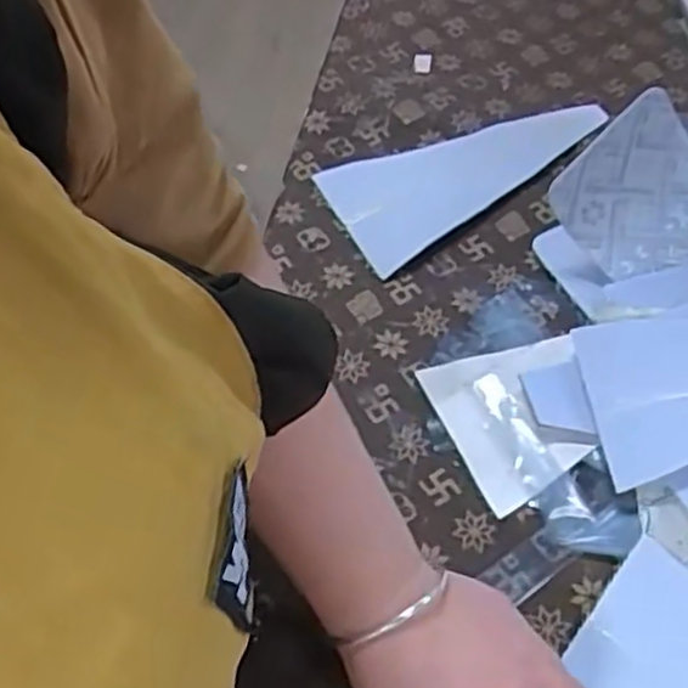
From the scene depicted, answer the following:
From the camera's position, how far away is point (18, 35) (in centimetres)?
19.1

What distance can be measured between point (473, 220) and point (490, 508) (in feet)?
0.71

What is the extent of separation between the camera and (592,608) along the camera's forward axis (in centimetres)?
45.4

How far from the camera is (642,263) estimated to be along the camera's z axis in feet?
1.81

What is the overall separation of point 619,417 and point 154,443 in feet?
1.18

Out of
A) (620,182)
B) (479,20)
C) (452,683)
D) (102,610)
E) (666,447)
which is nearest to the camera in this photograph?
(102,610)

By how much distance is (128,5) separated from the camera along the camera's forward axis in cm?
25.6

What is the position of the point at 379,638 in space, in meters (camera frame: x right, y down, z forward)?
(0.016, 0.132, 0.366)

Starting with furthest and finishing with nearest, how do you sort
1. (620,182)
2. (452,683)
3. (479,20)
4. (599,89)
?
1. (479,20)
2. (599,89)
3. (620,182)
4. (452,683)

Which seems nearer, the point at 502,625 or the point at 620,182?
the point at 502,625

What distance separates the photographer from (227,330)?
24.3cm

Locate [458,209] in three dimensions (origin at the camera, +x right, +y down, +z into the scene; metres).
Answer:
(0.084, -0.098, 0.591)

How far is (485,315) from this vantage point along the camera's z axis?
1.820 ft

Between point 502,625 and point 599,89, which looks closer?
point 502,625

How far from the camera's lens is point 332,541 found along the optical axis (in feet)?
1.21

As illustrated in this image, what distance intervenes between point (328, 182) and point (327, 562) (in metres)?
0.33

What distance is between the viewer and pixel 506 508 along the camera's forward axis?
0.48 metres

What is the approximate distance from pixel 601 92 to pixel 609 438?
30.9 centimetres

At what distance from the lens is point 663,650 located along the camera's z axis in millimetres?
440

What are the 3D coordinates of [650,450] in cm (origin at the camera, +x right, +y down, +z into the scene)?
(18.0, 6.2, 46.9)

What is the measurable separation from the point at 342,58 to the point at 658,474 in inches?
16.31

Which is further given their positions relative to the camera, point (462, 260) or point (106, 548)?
point (462, 260)

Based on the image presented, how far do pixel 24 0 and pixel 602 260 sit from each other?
0.44 metres
